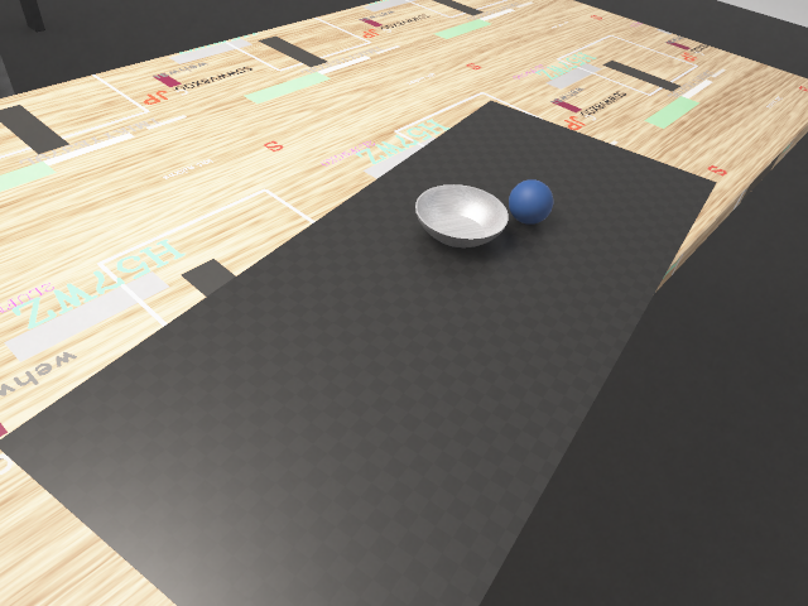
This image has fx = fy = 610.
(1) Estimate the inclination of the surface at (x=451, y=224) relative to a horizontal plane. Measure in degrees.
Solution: around 0 degrees
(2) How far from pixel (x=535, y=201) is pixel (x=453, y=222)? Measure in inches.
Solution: around 3 inches
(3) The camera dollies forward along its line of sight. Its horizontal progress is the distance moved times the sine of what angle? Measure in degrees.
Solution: around 47 degrees
